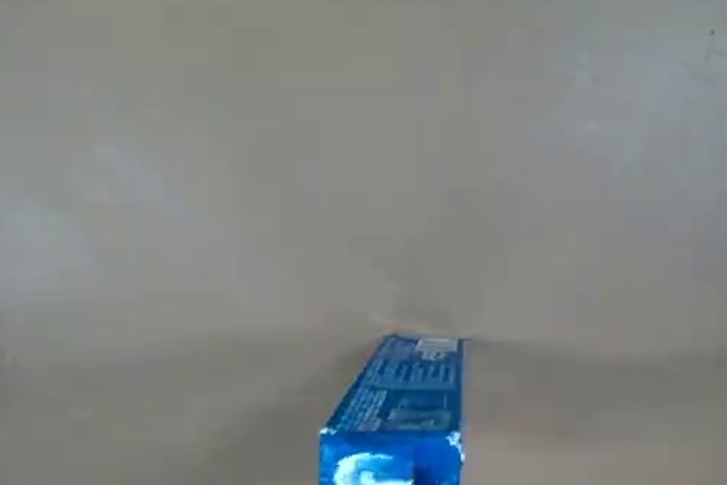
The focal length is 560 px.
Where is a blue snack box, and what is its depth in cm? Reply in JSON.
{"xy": [394, 461], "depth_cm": 21.4}
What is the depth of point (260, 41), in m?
0.356
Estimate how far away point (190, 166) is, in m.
0.369
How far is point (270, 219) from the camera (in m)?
0.373
